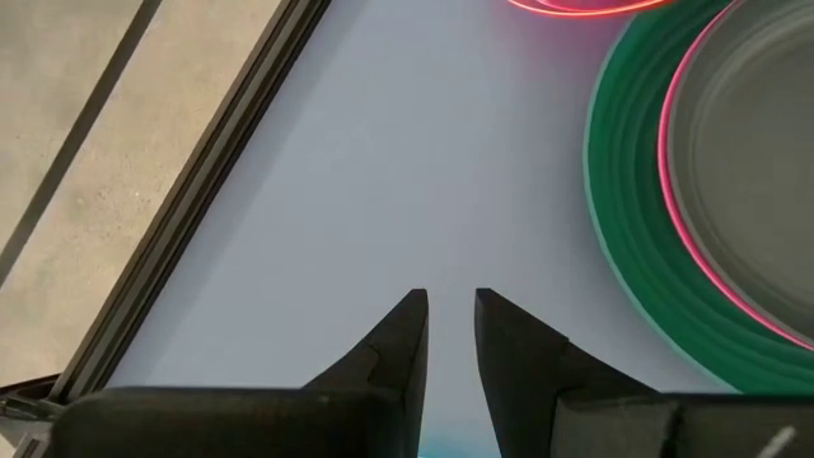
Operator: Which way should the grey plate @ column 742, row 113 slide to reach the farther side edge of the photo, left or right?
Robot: Left.
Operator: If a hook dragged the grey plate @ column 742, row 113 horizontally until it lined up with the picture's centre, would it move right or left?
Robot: Left.
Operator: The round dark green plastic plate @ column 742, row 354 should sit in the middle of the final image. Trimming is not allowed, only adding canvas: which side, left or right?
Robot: Right.
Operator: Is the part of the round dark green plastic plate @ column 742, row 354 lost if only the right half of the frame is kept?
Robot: No.
